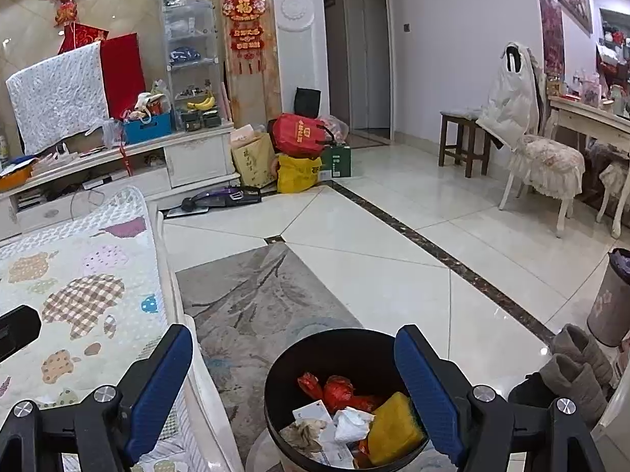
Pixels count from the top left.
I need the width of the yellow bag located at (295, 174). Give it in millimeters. Approximately 256 mm.
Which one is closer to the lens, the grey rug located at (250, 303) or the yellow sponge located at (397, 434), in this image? The closer one is the yellow sponge.
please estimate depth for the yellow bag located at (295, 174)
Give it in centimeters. It's about 192.2 cm away.
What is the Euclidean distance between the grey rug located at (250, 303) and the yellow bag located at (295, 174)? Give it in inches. Roughly 42.2 in in a straight line.
